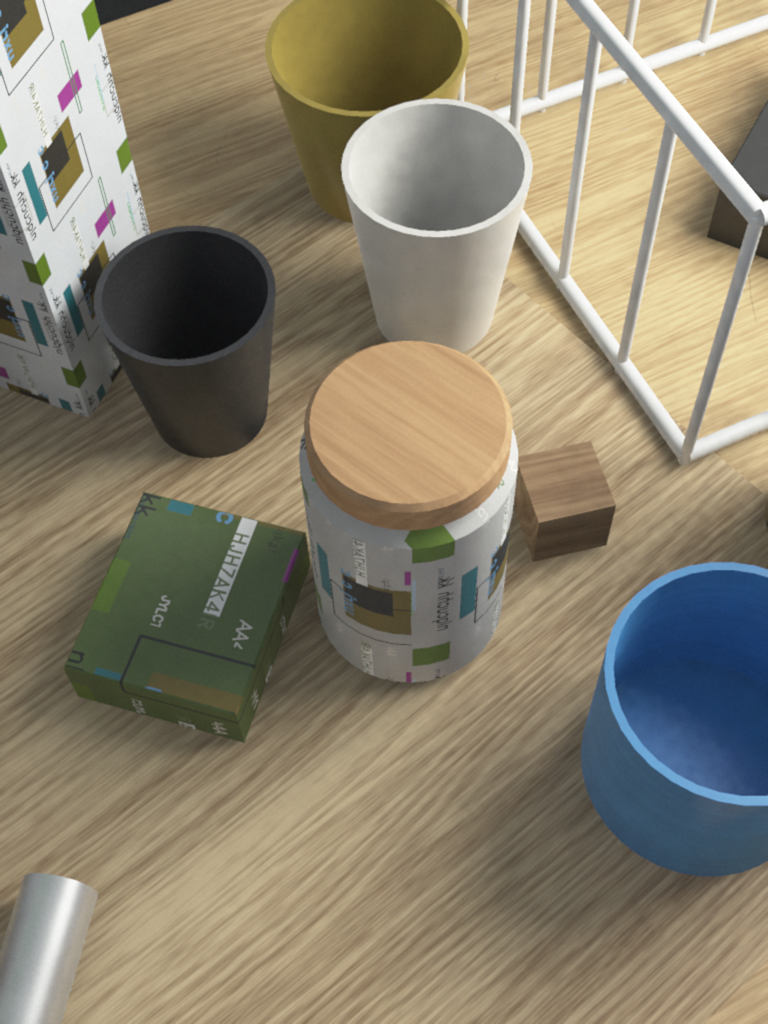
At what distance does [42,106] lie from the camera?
48.7cm

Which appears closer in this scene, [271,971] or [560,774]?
[271,971]

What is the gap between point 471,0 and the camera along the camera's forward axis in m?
0.746

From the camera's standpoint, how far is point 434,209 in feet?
2.019

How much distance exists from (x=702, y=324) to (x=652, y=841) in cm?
25.4

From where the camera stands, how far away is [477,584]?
1.573 ft

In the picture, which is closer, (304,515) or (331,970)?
(331,970)

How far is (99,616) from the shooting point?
0.522 m

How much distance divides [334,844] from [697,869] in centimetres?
13.1

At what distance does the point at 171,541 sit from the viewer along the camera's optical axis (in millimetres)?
539

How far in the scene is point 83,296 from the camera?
0.562m

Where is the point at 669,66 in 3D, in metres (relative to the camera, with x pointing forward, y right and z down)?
(0.716, 0.149, -0.233)

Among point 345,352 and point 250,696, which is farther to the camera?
point 345,352

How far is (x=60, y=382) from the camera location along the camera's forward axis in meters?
0.588

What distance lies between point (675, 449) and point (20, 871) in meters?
0.313

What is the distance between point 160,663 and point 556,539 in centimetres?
16.5

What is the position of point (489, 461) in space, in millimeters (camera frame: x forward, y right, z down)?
(433, 33, -16)
